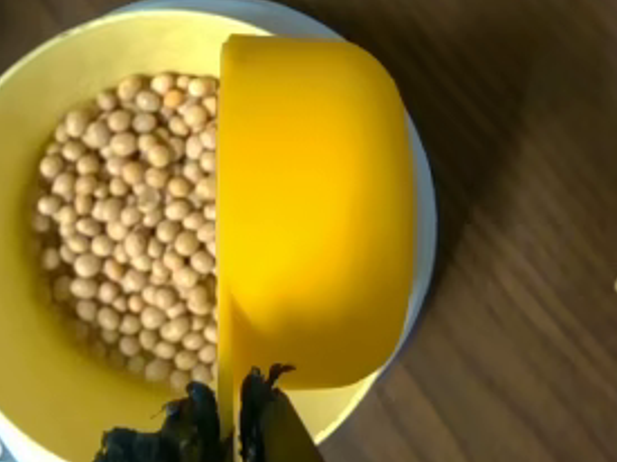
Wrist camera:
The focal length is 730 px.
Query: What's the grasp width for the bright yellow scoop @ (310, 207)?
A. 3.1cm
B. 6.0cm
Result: A.
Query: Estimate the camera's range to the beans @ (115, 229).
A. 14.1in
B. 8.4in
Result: B.
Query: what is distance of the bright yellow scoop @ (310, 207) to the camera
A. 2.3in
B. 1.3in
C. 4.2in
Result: C.
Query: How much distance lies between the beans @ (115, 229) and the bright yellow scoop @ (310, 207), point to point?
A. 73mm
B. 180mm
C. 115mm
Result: C.
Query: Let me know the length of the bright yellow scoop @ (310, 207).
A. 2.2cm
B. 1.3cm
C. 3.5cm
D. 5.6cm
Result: D.
